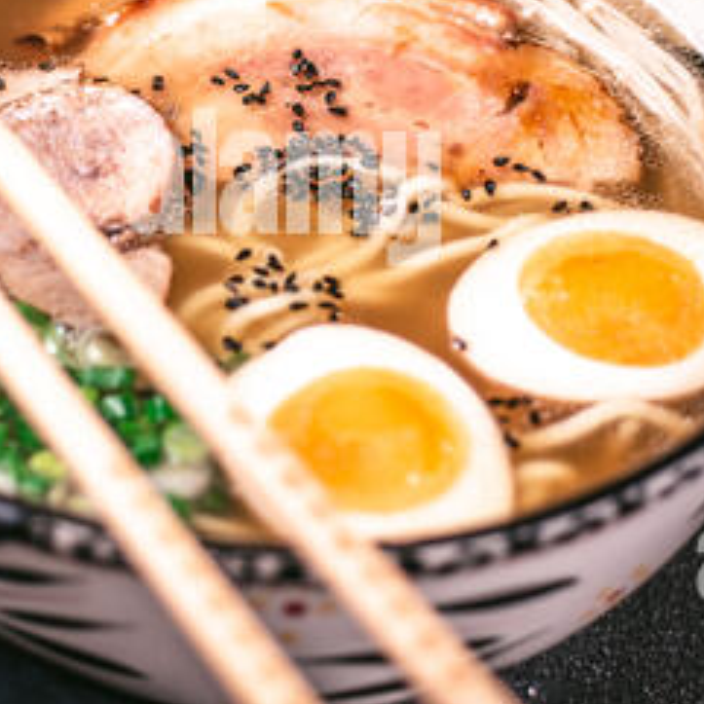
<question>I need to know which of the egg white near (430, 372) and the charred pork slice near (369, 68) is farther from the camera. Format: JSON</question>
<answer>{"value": "charred pork slice"}</answer>
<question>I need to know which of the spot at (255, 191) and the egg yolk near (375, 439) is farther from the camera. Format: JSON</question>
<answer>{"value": "spot at (255, 191)"}</answer>
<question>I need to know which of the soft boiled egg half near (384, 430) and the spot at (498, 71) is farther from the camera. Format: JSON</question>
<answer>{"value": "spot at (498, 71)"}</answer>
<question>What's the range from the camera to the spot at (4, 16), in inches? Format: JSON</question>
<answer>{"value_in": 16.7}</answer>
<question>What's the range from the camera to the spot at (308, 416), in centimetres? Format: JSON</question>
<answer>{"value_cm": 34.0}</answer>
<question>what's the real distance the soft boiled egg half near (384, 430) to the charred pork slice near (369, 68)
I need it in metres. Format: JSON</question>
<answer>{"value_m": 0.104}</answer>
